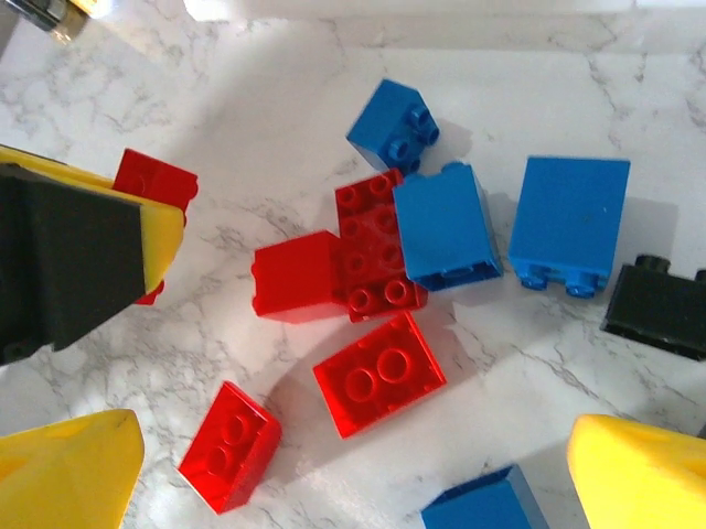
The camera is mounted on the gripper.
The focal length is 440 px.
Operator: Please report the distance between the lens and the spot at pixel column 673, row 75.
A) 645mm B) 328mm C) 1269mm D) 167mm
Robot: D
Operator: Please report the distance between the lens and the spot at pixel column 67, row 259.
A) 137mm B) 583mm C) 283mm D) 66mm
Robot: A
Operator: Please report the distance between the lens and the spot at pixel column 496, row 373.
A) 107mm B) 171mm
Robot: B
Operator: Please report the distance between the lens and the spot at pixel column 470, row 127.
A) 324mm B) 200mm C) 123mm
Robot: B
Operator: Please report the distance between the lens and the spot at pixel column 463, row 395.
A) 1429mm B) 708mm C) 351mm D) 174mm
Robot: D
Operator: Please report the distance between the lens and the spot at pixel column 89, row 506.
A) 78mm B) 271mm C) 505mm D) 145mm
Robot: A
